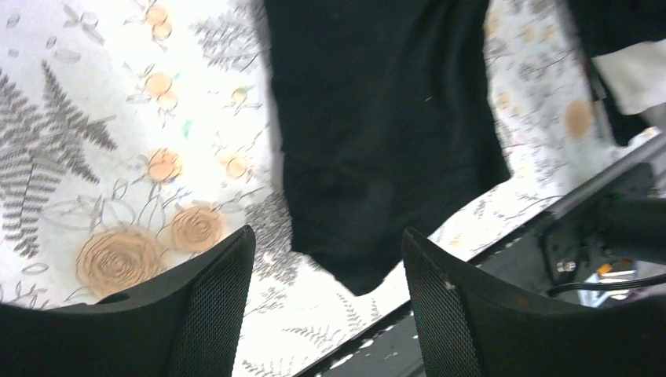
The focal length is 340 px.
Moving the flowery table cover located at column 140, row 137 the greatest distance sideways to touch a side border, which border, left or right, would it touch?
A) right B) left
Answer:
A
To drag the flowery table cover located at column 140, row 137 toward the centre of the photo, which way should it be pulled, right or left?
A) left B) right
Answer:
B
